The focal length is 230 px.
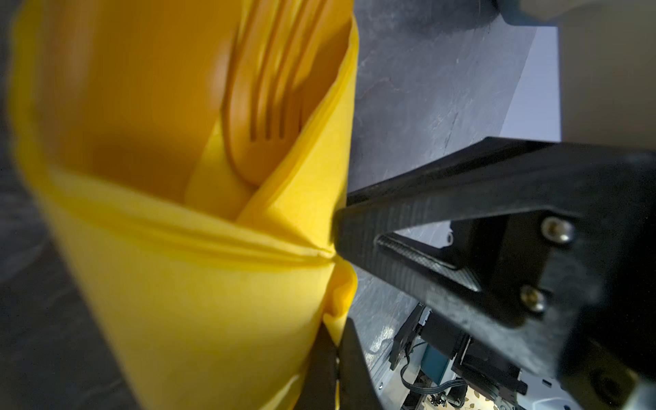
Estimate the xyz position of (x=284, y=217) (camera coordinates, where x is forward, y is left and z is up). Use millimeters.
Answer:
(64, 13, -4)

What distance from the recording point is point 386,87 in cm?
10.9

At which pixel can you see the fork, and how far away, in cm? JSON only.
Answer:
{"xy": [262, 106], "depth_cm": 6.0}

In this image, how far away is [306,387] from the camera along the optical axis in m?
0.063

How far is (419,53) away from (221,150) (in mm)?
115

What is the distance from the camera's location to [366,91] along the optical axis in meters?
0.098

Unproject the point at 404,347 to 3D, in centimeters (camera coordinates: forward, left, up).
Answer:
(33.9, -10.6, -20.1)

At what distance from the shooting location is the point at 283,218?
0.064m

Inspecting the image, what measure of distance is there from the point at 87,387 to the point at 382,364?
1.054 feet

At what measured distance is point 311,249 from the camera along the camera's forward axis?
0.242 feet

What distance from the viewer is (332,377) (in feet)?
0.215

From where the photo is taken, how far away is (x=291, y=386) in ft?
0.262

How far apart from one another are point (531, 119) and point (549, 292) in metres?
0.548

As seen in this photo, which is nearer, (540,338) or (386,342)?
(540,338)

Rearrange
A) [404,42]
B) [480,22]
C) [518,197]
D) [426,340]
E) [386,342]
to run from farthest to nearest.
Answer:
[426,340] > [386,342] > [480,22] > [404,42] > [518,197]

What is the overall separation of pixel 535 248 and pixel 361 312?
0.450 feet

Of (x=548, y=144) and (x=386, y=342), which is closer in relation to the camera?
(x=548, y=144)

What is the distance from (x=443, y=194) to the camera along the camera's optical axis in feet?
0.226
